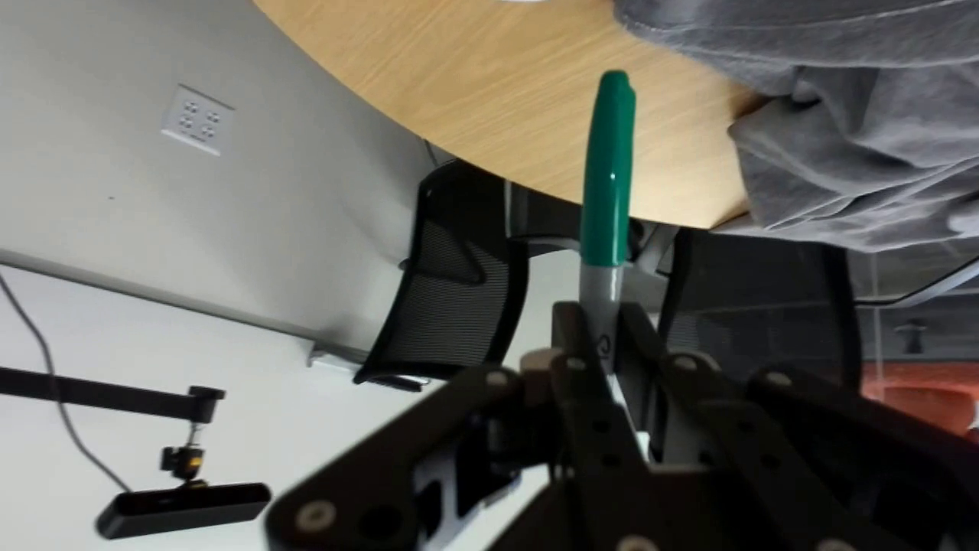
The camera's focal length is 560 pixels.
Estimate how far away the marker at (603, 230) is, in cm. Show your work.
Physical span: about 1.3 cm
Opposite edges: (580, 229), (627, 231)
Apparent span = sqrt((627 - 580)^2 + (231 - 229)^2) = 47 px
Distance = focal length * physical span / apparent span = 560 * 1.3 / 47 = 15.5 cm
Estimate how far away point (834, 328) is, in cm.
122.9
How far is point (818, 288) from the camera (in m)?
1.27
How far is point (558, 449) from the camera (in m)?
0.11
